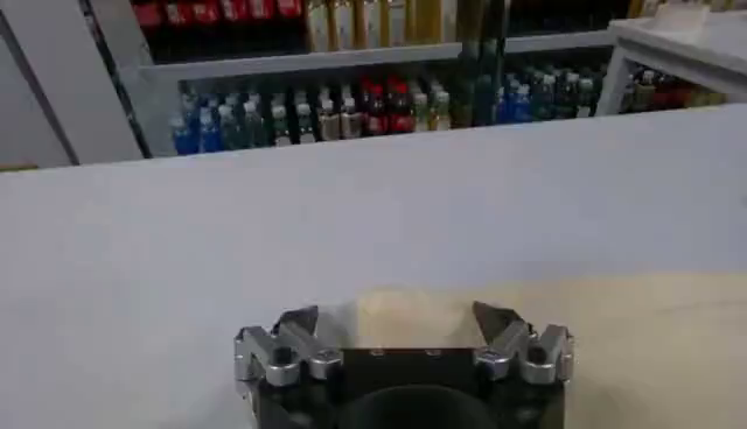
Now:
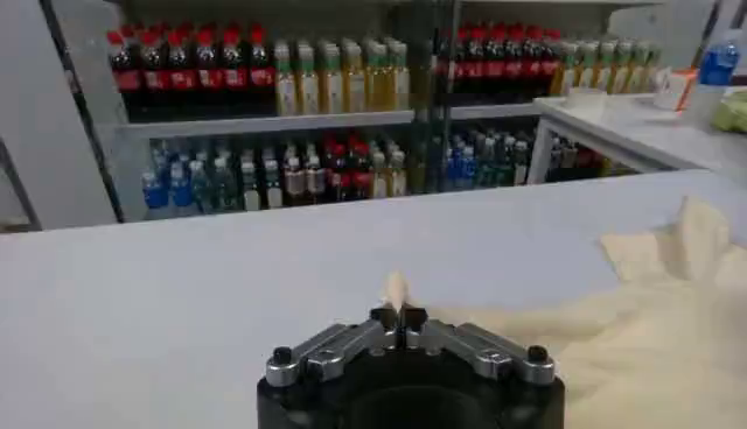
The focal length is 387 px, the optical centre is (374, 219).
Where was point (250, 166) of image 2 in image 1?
[281, 110]
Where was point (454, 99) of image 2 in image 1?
[510, 28]
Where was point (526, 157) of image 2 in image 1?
[591, 97]
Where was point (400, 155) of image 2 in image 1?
[445, 96]
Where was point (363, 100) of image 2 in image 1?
[404, 32]
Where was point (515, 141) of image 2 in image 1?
[579, 78]
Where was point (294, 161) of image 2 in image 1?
[328, 104]
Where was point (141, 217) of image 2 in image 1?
hidden
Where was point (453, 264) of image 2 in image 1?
[523, 212]
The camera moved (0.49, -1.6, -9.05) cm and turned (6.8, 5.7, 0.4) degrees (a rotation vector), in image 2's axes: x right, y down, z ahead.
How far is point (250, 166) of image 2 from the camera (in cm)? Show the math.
In image 1: (281, 110)
Lens distortion: small
With the camera's turn undone = (281, 110) rotated by (-6.8, -5.7, -0.4) degrees = (242, 157)
Parallax in y = 157 - 166 = -9 px, too small to triangulate
Estimated depth ≈ 122.3 cm
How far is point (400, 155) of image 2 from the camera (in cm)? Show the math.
In image 1: (445, 96)
Lens distortion: small
With the camera's turn undone = (445, 96) rotated by (-6.8, -5.7, -0.4) degrees = (404, 146)
Parallax in y = 146 - 155 = -9 px, too small to triangulate
Estimated depth ≈ 132.8 cm
